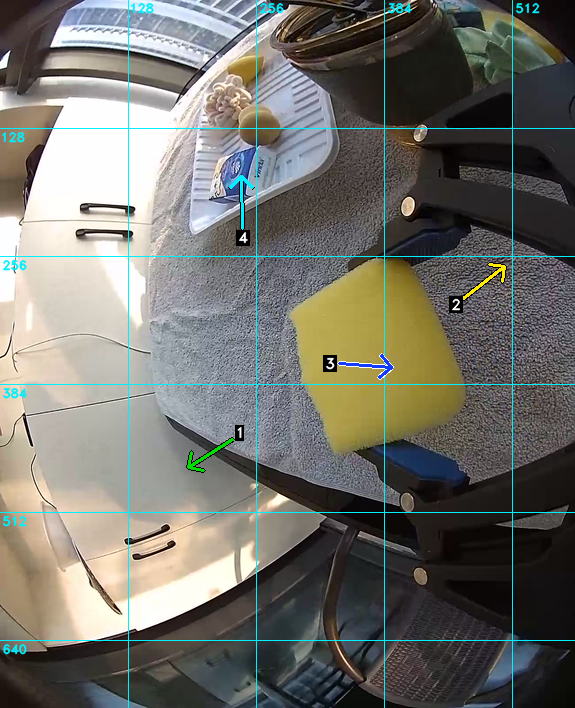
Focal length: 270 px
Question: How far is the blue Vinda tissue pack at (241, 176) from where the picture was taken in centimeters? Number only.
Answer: 20.5

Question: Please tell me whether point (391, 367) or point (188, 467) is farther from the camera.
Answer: point (188, 467)

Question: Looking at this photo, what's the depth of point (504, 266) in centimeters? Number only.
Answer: 10.7

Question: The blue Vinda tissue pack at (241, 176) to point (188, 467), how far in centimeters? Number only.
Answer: 63.0

